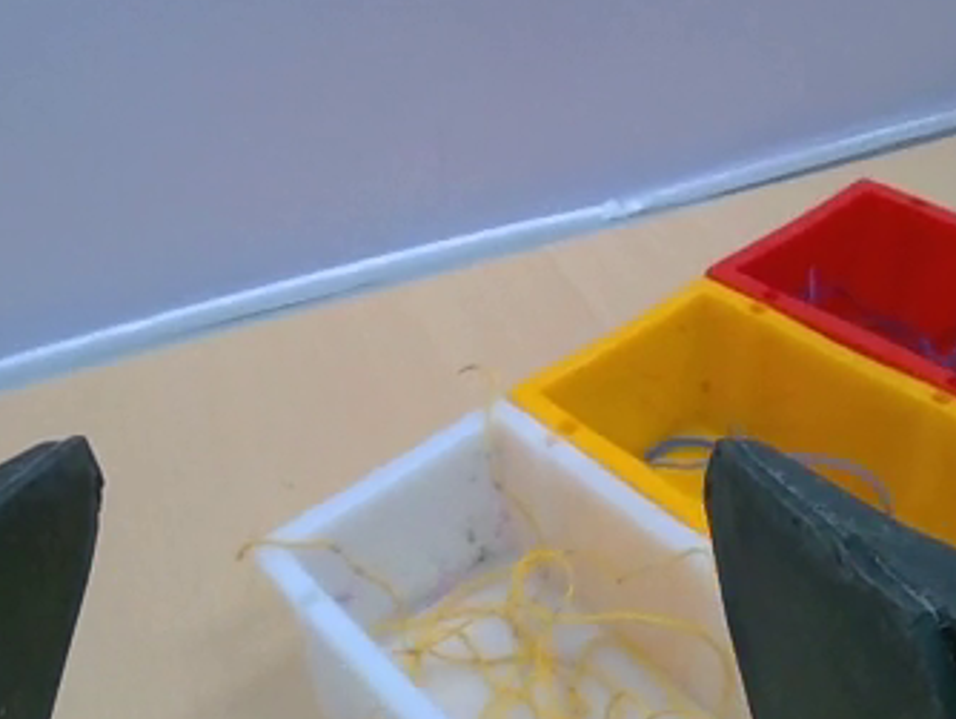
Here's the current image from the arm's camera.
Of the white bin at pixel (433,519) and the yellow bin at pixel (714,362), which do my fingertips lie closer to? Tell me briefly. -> The nearer one: the white bin.
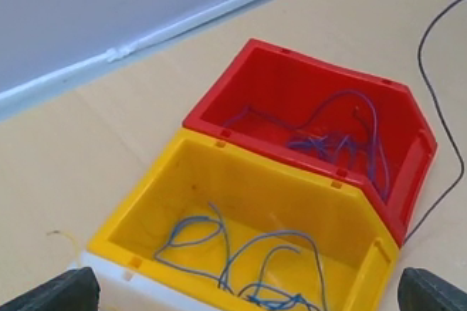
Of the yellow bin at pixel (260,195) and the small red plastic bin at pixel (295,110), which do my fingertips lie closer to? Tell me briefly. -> The nearer one: the yellow bin.
